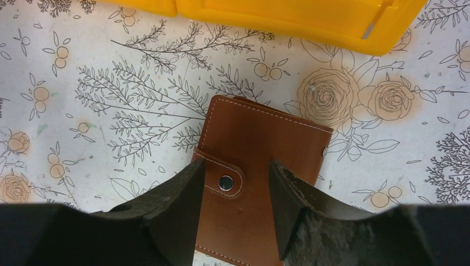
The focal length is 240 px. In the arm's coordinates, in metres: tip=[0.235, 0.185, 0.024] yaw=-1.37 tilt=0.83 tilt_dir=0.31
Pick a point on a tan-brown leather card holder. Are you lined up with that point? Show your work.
Tan-brown leather card holder: pixel (253, 135)
Where the gripper would land if it went straight down: (236, 164)
Offset right in the picture ~ 0.011 m
Offset up in the picture ~ 0.018 m
Picture right, in the arm's axes = (cos(yaw), sin(yaw)) = (cos(-1.37), sin(-1.37)) = (0.199, -0.980)
Picture up, in the arm's axes = (-sin(yaw), cos(yaw)) = (0.980, 0.199)
Move = offset right * picture right + offset up * picture up = 0.011 * (0.199, -0.980) + 0.018 * (0.980, 0.199) = (0.020, -0.007) m
Goal = tip + move = (0.235, 0.185) + (0.020, -0.007) = (0.255, 0.178) m
Distance to move = sqrt(0.020**2 + (-0.007)**2) = 0.021 m
Lined up (within 0.02 m)? 0.021 >= 0.02, so no
